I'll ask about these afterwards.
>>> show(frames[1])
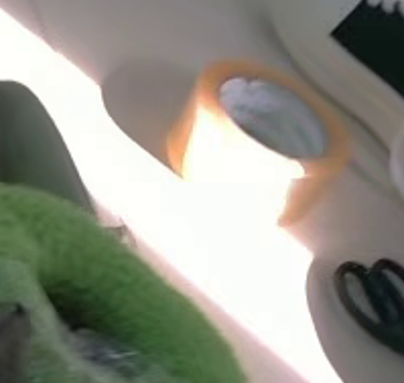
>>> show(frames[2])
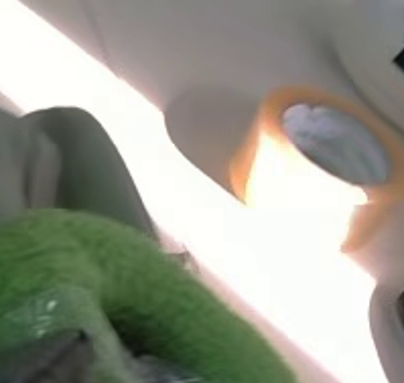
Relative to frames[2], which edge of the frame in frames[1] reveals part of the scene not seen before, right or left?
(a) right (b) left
a
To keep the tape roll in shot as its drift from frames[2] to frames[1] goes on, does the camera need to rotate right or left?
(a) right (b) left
b
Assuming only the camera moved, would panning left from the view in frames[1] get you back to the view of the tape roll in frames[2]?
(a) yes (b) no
a
